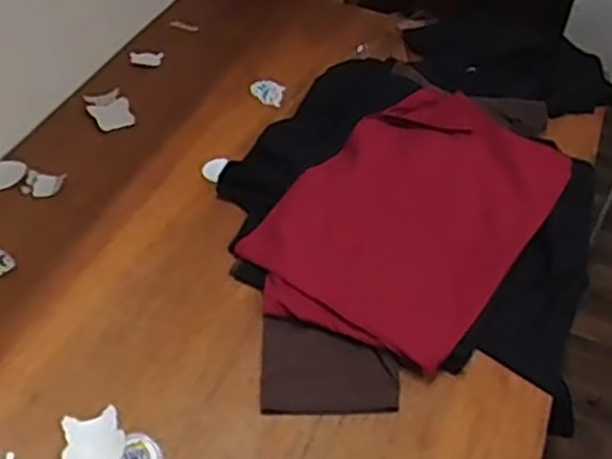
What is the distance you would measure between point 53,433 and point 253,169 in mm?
477

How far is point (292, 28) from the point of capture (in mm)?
1540

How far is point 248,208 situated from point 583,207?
0.555 meters

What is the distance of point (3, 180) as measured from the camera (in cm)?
118.3

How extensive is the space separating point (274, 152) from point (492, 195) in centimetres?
33.9

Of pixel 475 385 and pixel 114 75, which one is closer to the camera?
pixel 475 385

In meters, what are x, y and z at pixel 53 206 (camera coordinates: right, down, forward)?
(-0.377, -0.034, 1.149)

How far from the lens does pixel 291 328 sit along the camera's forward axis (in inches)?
39.85

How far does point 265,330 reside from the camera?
1013 millimetres

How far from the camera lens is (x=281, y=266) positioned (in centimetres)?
102.6

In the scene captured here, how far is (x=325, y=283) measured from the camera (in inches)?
39.35

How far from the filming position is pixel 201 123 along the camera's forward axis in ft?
4.295

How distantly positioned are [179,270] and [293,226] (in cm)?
17.8

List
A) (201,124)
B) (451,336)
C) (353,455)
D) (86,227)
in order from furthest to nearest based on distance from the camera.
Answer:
(201,124), (86,227), (451,336), (353,455)

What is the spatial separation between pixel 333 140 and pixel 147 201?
0.299m

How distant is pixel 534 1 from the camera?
156.1cm

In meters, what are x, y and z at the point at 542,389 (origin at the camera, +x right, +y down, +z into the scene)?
(0.309, 0.209, 0.975)

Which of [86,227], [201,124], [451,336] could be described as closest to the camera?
[451,336]

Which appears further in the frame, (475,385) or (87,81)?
(87,81)

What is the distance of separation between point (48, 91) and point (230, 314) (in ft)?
1.849

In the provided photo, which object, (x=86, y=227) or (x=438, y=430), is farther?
(x=86, y=227)

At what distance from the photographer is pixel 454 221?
43.50 inches

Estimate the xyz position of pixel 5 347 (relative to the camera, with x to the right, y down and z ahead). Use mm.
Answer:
(-376, 148, 965)
